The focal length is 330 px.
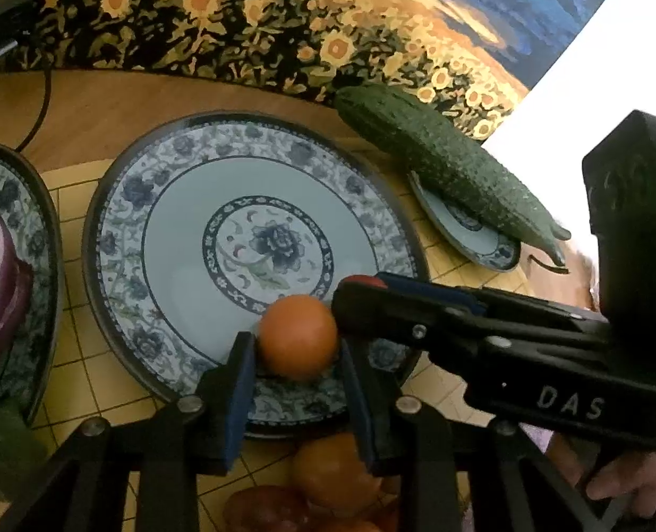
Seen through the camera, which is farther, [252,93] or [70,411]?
[252,93]

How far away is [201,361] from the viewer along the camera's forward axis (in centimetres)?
11.8

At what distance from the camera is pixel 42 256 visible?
9.4 centimetres

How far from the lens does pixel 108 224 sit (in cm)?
11.5

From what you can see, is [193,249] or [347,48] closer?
[193,249]

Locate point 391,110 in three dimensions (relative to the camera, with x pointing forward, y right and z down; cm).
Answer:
(19.6, 4.4, -10.2)

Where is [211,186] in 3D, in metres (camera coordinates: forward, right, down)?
(0.160, -0.061, -0.042)

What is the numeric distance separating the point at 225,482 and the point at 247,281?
0.299ft

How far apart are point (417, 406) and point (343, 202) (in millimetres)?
144

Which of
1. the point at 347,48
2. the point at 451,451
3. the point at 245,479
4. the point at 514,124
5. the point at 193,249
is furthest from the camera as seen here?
the point at 514,124

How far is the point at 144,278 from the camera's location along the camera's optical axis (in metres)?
0.12

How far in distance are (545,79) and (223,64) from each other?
33.4 cm

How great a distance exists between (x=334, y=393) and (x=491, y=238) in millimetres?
221

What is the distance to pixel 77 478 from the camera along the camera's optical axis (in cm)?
4.2

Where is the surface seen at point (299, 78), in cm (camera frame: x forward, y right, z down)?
(23.5, -2.0, -15.5)

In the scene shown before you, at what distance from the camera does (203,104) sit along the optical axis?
20.2 cm

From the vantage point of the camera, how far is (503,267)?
250 millimetres

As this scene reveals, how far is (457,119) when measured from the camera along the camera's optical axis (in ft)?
1.00

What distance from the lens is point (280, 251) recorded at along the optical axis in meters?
0.16

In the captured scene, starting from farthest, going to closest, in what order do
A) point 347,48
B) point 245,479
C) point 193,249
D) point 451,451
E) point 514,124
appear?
point 514,124 > point 347,48 > point 193,249 > point 245,479 > point 451,451

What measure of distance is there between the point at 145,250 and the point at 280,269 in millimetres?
66

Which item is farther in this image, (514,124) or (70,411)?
(514,124)

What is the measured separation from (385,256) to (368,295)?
0.238ft
